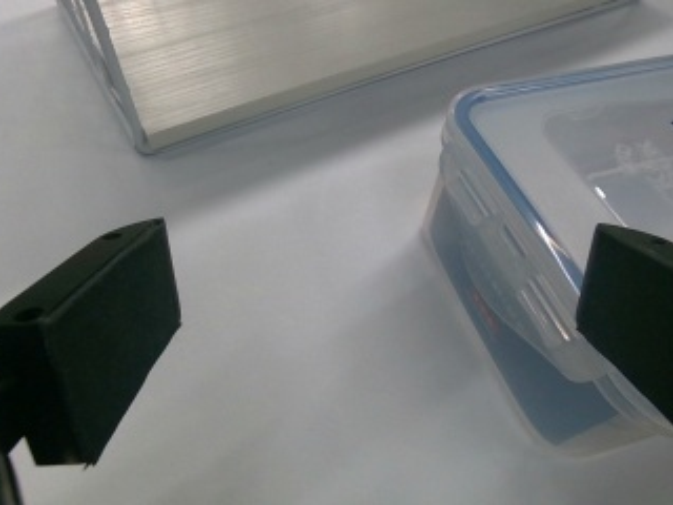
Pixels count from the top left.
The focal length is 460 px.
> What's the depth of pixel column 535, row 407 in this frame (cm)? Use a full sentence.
The range from the camera to pixel column 535, row 407 is 16.7 cm.
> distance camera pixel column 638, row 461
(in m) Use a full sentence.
Measured from the camera, pixel column 638, row 461 is 0.159 m away.
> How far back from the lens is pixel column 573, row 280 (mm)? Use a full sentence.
Measured from the camera, pixel column 573, row 280 is 115 mm away.
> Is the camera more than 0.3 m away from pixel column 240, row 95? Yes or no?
no
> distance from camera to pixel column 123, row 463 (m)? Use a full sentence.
From where the picture was taken, pixel column 123, row 463 is about 0.148 m away.
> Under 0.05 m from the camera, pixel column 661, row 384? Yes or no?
no
